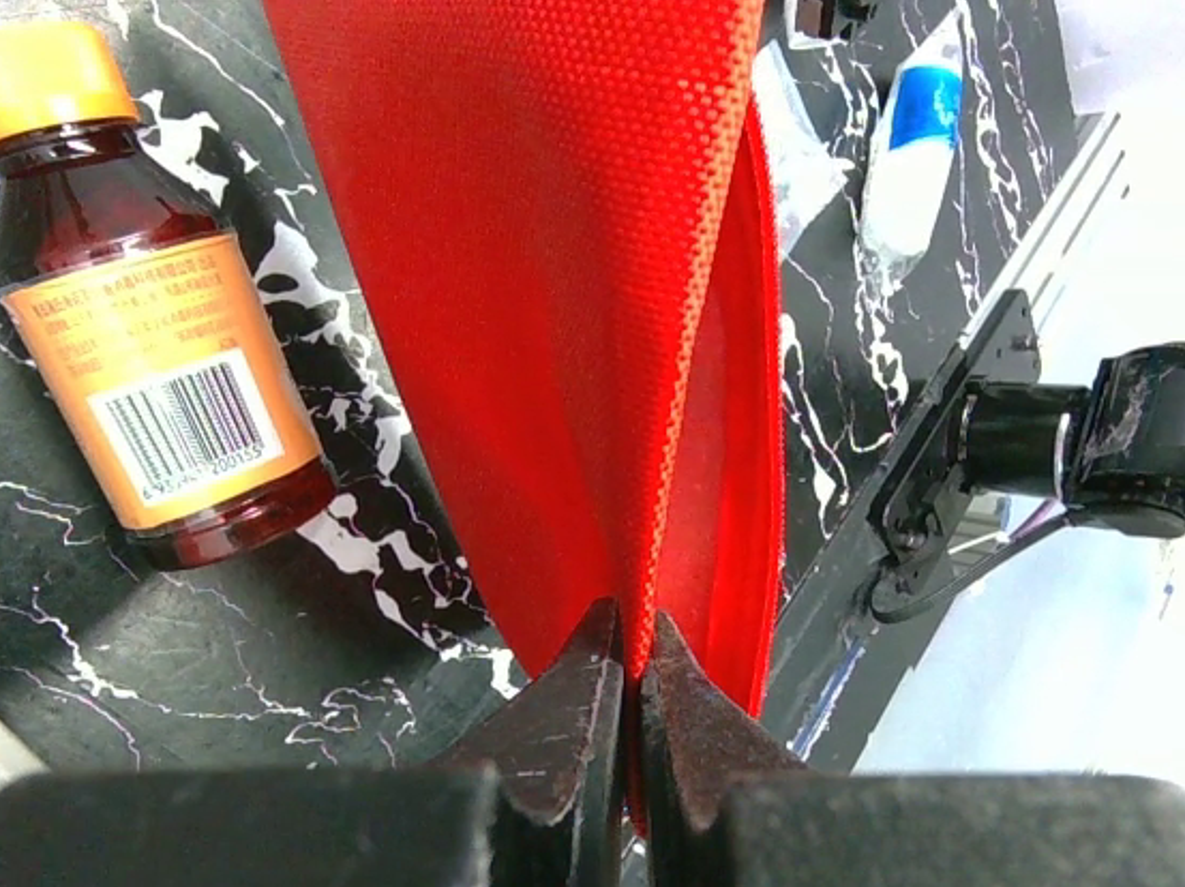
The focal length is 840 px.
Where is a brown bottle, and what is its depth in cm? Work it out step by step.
Location: (116, 273)
Opposite edges: (27, 339), (225, 229)
Span in the image = √((225 - 27)² + (339 - 229)²) = 227 px
Physical span ≈ 4.0 cm
Distance from the camera = focal length · physical span / span in the image = 840 · 4.0 / 227 = 14.8 cm
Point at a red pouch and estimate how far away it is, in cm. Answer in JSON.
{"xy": [545, 166], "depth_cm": 9.4}
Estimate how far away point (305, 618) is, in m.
0.224
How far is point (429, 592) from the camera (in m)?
0.251
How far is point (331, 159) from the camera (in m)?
0.145
